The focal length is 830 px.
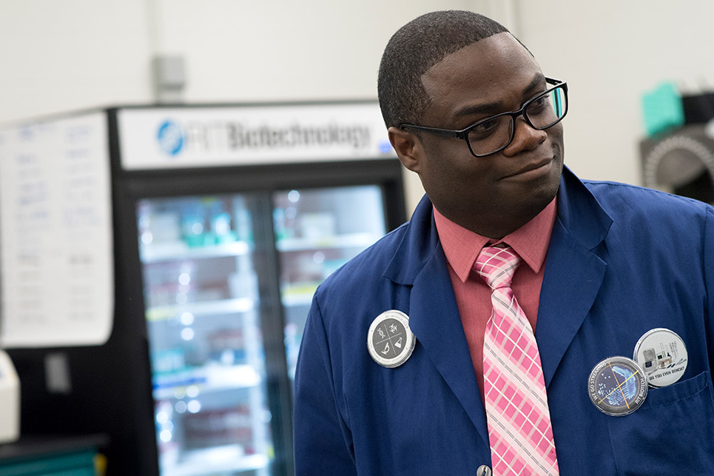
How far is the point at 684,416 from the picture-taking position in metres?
1.04

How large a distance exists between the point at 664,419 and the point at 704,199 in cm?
398

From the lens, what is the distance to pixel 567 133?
5605 millimetres

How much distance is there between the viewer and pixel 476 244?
1.17 m

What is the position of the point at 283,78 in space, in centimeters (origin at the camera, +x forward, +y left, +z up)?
(526, 47, 101)

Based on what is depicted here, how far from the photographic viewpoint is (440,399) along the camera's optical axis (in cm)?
111

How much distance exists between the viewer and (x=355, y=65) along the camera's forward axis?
551 cm

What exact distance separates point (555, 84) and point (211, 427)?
146 inches

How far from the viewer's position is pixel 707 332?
1088 mm

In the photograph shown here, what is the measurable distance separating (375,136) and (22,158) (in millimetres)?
1694

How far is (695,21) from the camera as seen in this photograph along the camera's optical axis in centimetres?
502

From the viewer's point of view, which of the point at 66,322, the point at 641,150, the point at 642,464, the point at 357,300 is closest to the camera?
the point at 642,464

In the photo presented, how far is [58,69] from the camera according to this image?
4.51 meters

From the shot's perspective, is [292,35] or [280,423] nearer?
[280,423]

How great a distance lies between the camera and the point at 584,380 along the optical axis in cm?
105

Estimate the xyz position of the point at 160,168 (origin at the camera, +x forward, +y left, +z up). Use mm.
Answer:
(3702, 875, 309)

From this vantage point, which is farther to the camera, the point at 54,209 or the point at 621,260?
the point at 54,209

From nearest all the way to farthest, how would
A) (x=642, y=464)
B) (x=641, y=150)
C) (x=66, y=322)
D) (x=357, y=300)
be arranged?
(x=642, y=464)
(x=357, y=300)
(x=66, y=322)
(x=641, y=150)

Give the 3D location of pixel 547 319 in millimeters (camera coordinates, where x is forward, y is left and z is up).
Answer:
(1088, -251, -108)

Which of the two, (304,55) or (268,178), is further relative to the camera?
(304,55)

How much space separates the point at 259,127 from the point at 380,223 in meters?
0.96

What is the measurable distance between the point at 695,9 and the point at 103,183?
3.65m

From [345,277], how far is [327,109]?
2934 mm
